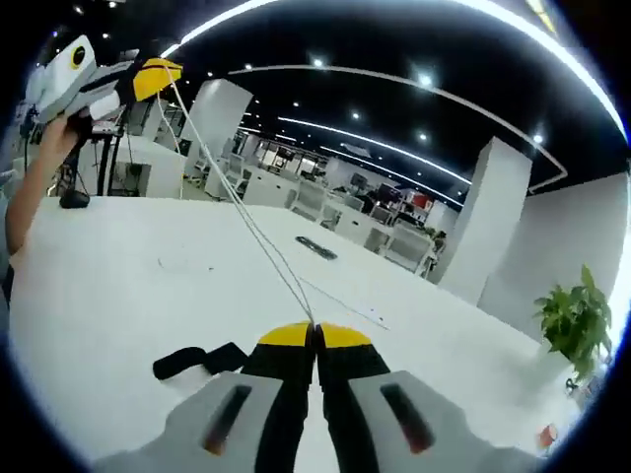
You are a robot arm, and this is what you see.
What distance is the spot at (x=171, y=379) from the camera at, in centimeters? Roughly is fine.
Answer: ~13 centimeters
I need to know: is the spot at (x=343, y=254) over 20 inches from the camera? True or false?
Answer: True
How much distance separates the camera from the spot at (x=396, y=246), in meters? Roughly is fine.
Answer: ~2.04 meters
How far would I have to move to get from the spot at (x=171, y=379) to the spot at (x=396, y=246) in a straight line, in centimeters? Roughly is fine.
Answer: ~215 centimeters
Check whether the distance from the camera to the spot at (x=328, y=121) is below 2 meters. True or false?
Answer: False
